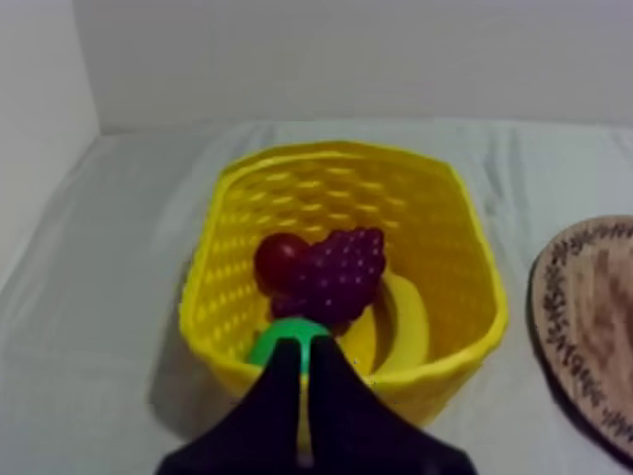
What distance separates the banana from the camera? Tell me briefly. The camera is 340 mm from the banana.
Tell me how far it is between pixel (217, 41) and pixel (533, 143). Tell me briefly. I get 470 mm.
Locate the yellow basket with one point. (464, 253)
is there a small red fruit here Yes
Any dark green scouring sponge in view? No
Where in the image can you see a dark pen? I don't see any dark pen in this image.
